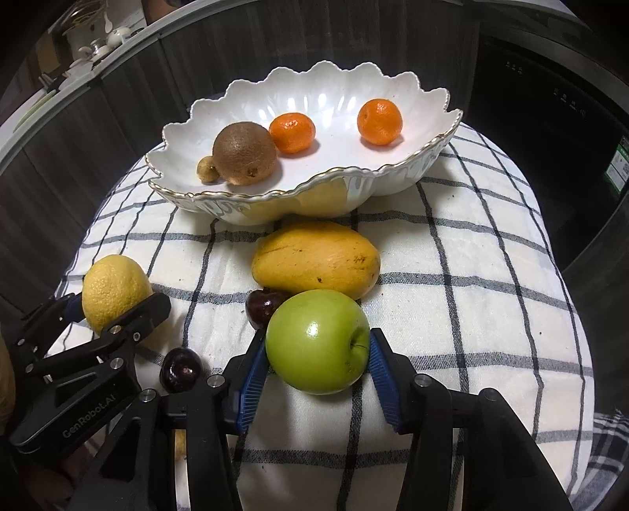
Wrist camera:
Prompt: Suppose the picture is reflected across a vertical line. Would the kiwi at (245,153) then sit to the left or right of the lemon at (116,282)?
Response: left

Prompt: If the wrist camera rolled 180 degrees about its lens axis, on which side of the kiwi would the lemon appear, left or right?
Response: right

Prompt: To get the green apple sharp after focusing on the kiwi, would the focus have to move closer in?
Response: yes

